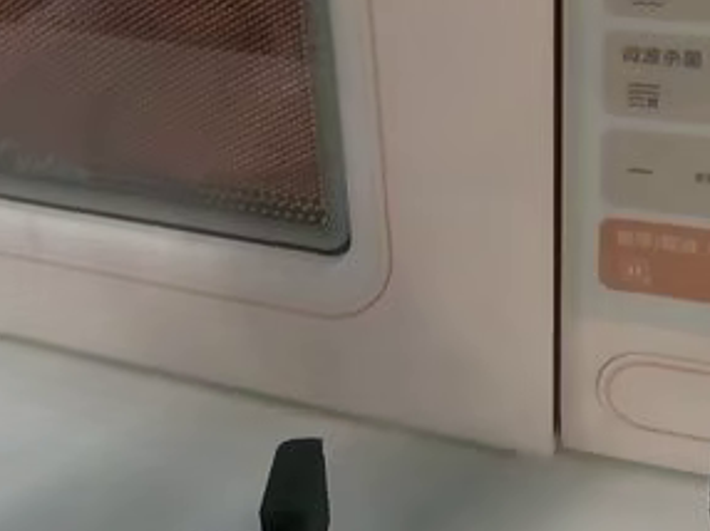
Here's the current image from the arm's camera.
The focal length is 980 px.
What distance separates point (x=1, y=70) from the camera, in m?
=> 0.330 m
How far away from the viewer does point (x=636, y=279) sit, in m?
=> 0.262 m
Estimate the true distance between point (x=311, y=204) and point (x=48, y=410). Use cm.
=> 13.7 cm
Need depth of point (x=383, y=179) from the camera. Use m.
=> 0.282 m
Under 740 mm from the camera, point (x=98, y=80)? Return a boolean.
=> True
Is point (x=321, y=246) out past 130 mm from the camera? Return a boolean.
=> True
